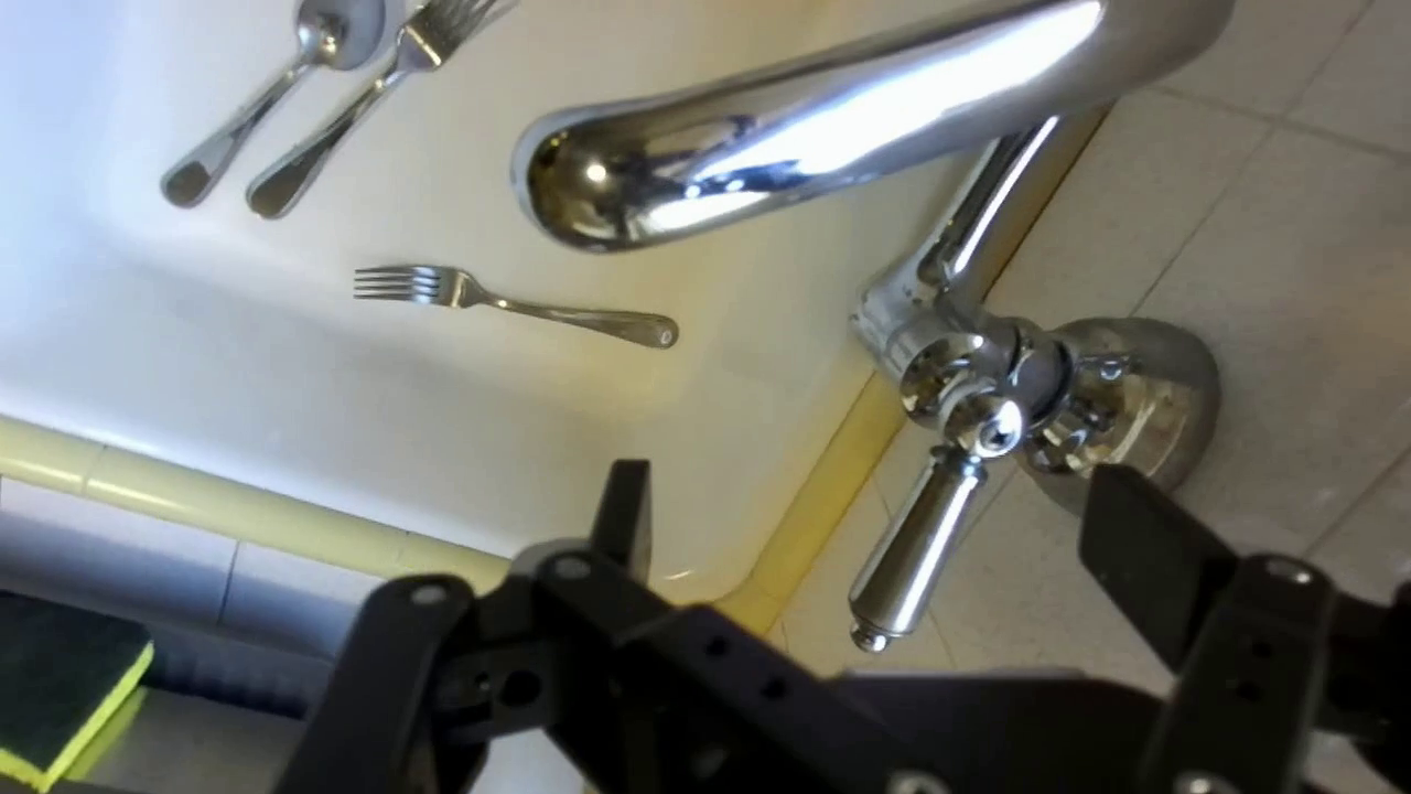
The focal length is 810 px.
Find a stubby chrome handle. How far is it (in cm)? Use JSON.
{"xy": [915, 546], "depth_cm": 20.2}
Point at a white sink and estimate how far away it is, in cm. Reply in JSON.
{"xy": [440, 418], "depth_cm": 51.9}
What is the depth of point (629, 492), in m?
0.139
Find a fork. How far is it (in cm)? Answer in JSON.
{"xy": [530, 309], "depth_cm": 55.7}
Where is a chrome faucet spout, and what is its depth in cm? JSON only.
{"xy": [817, 120], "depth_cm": 15.5}
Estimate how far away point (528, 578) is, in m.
0.115
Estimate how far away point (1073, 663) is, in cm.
26.4
